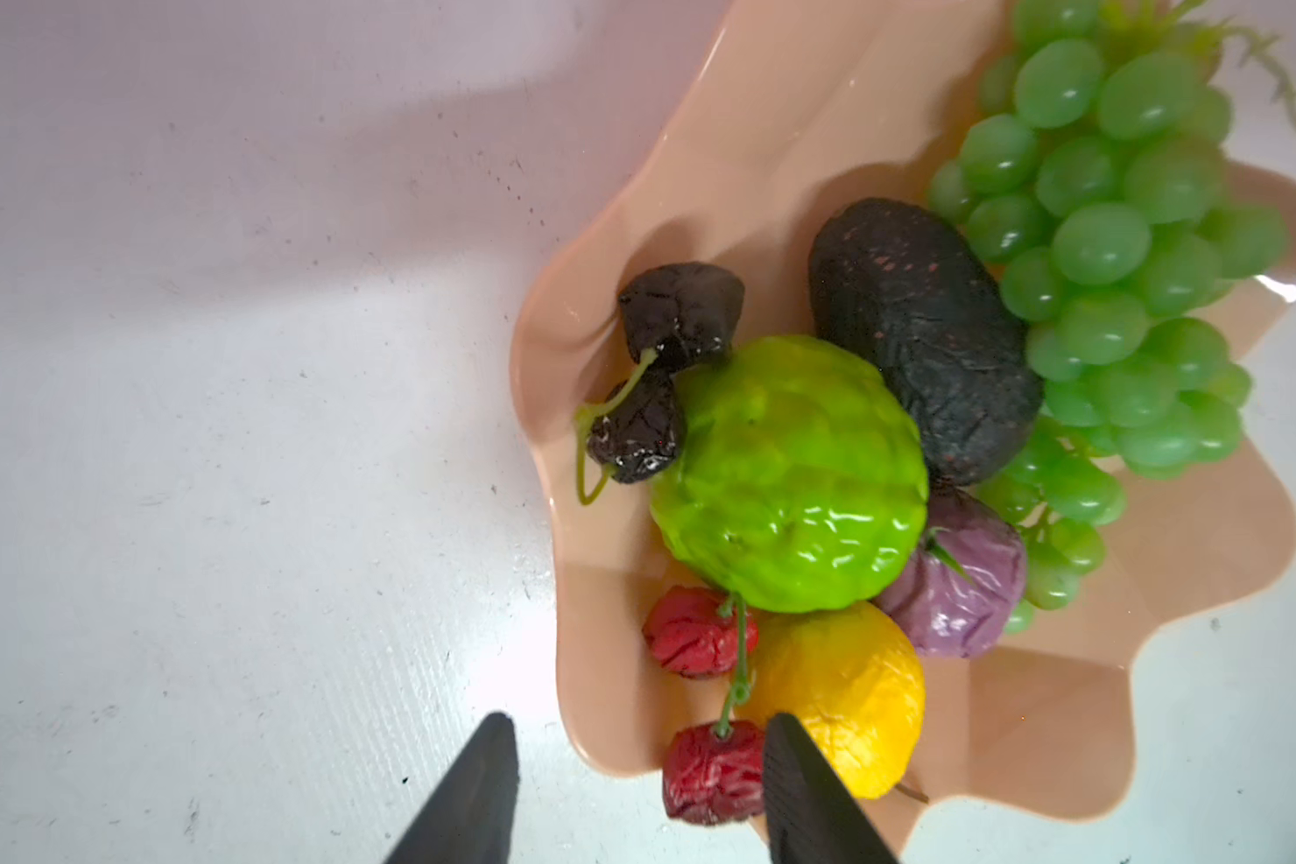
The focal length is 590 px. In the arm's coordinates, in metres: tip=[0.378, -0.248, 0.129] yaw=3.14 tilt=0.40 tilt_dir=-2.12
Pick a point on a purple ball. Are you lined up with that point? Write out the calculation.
Purple ball: pixel (952, 611)
Spot straight below the gripper: (581, 600)
Gap right in the image ≈ 0.112 m
Gap up in the image ≈ -0.015 m
Image right, in the arm's axes = (cos(yaw), sin(yaw)) = (cos(3.14), sin(3.14)) = (-1.000, 0.002)
Image up, in the arm's axes = (-sin(yaw), cos(yaw)) = (-0.002, -1.000)
Move = gap right × image right + gap up × image up = 0.112 × (-1.000, 0.002) + (-0.015) × (-0.002, -1.000) = (-0.112, 0.015) m
Target = tip + move = (0.378, -0.248) + (-0.112, 0.015) = (0.266, -0.233) m
Distance to move = √((-0.112)² + 0.015²) = 0.113 m
Lined up (within 0.02 m)? 0.113 ≥ 0.02, so no
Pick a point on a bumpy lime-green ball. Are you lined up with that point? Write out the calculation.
Bumpy lime-green ball: pixel (788, 502)
Spot straight below the gripper: (581, 600)
Gap right in the image ≈ 0.048 m
Gap up in the image ≈ 0.026 m
Image right, in the arm's axes = (cos(yaw), sin(yaw)) = (cos(3.14), sin(3.14)) = (-1.000, 0.002)
Image up, in the arm's axes = (-sin(yaw), cos(yaw)) = (-0.002, -1.000)
Move = gap right × image right + gap up × image up = 0.048 × (-1.000, 0.002) + 0.026 × (-0.002, -1.000) = (-0.048, -0.026) m
Target = tip + move = (0.378, -0.248) + (-0.048, -0.026) = (0.330, -0.274) m
Distance to move = √((-0.048)² + (-0.026)²) = 0.055 m
Lined up (within 0.02 m)? 0.055 ≥ 0.02, so no
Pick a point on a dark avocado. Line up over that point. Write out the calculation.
Dark avocado: pixel (905, 301)
Spot straight below the gripper: (581, 600)
Gap right in the image ≈ 0.094 m
Gap up in the image ≈ 0.071 m
Image right, in the arm's axes = (cos(yaw), sin(yaw)) = (cos(3.14), sin(3.14)) = (-1.000, 0.002)
Image up, in the arm's axes = (-sin(yaw), cos(yaw)) = (-0.002, -1.000)
Move = gap right × image right + gap up × image up = 0.094 × (-1.000, 0.002) + 0.071 × (-0.002, -1.000) = (-0.094, -0.071) m
Target = tip + move = (0.378, -0.248) + (-0.094, -0.071) = (0.284, -0.319) m
Distance to move = √((-0.094)² + (-0.071)²) = 0.118 m
Lined up before the move (within 0.02 m)? 0.118 ≥ 0.02, so no
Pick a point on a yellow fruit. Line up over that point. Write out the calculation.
Yellow fruit: pixel (835, 662)
Spot straight below the gripper: (581, 600)
Gap right in the image ≈ 0.067 m
Gap up in the image ≈ -0.019 m
Image right, in the arm's axes = (cos(yaw), sin(yaw)) = (cos(3.14), sin(3.14)) = (-1.000, 0.002)
Image up, in the arm's axes = (-sin(yaw), cos(yaw)) = (-0.002, -1.000)
Move = gap right × image right + gap up × image up = 0.067 × (-1.000, 0.002) + (-0.019) × (-0.002, -1.000) = (-0.067, 0.019) m
Target = tip + move = (0.378, -0.248) + (-0.067, 0.019) = (0.311, -0.229) m
Distance to move = √((-0.067)² + 0.019²) = 0.070 m
Lined up before the move (within 0.02 m)? 0.070 ≥ 0.02, so no
